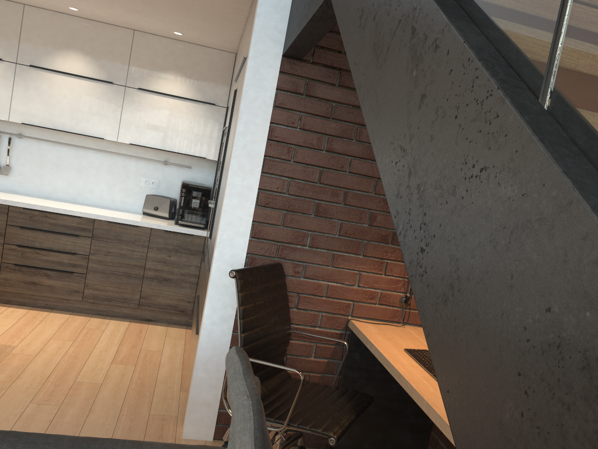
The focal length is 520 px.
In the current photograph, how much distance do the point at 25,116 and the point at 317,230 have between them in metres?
2.98

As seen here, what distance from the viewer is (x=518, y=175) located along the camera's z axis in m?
0.49

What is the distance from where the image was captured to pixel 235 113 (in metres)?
2.96

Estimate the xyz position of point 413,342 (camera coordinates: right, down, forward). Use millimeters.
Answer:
(555, 575, 2517)

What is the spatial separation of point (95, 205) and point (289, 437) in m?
3.33

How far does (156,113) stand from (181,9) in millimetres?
1171

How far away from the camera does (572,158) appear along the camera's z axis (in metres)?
0.46

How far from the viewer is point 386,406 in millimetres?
2848

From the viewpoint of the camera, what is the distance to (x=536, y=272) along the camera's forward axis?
0.44m

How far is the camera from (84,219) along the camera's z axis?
419 cm

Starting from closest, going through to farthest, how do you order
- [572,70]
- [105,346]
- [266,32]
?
1. [572,70]
2. [266,32]
3. [105,346]

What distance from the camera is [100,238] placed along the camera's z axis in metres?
4.23

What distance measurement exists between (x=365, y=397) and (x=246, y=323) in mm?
696

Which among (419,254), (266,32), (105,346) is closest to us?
(419,254)

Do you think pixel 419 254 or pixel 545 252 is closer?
pixel 545 252

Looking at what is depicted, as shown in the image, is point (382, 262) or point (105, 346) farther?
point (105, 346)

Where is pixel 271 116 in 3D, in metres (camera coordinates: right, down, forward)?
(-0.14, -0.53, 2.57)

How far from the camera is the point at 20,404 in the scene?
2720 mm

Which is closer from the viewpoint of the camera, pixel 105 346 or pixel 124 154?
pixel 105 346

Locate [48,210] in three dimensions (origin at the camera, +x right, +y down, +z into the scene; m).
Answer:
(-1.99, -0.11, 4.12)

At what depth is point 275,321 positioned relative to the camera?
249 cm

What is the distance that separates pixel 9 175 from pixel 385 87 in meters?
4.57

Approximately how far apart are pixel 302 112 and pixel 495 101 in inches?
82.9
